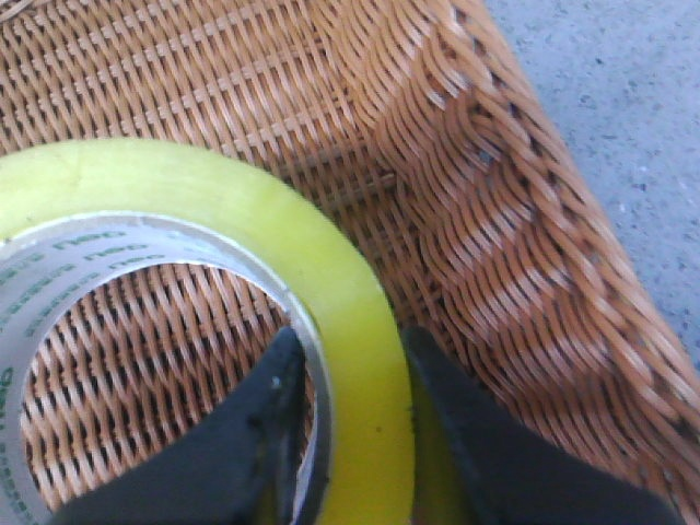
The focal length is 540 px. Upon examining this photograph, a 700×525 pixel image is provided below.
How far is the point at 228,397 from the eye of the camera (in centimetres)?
8.0

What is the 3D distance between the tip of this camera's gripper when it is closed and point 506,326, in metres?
0.068

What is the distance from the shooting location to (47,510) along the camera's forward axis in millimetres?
137

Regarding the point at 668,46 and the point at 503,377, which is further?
the point at 668,46

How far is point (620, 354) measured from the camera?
134 millimetres

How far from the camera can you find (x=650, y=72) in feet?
0.702

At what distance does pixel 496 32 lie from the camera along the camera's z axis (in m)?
0.151

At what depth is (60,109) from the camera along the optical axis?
0.691 ft

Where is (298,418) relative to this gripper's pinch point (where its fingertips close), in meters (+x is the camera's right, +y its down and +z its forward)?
(-0.007, -0.009, -0.042)

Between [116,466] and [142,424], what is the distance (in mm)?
15

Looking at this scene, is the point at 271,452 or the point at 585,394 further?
the point at 585,394

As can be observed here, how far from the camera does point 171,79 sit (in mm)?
211

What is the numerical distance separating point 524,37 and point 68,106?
0.184 m

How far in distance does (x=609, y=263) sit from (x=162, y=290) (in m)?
0.145

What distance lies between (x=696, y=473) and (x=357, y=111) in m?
0.149

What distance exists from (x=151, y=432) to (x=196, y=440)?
13.2cm

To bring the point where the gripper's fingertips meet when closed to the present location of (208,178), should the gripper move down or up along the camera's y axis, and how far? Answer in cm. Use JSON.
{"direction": "up", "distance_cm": 4.5}

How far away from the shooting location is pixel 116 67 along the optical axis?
0.695 ft

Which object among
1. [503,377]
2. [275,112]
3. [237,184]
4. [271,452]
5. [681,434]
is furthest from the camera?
[275,112]

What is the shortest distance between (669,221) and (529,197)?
0.086 meters

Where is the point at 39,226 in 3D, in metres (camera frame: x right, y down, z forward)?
(-0.057, -0.003, 0.101)

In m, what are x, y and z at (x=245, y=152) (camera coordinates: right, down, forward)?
(-0.040, -0.033, 0.203)

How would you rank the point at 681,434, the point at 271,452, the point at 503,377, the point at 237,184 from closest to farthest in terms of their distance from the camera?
the point at 271,452, the point at 237,184, the point at 681,434, the point at 503,377

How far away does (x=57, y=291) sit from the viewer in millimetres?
136

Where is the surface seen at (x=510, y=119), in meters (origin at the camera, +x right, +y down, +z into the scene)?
(0.044, -0.033, 0.148)

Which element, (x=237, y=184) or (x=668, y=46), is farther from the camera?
(x=668, y=46)

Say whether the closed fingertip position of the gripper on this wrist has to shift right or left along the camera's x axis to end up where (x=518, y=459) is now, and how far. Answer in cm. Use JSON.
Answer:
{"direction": "right", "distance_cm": 2.0}
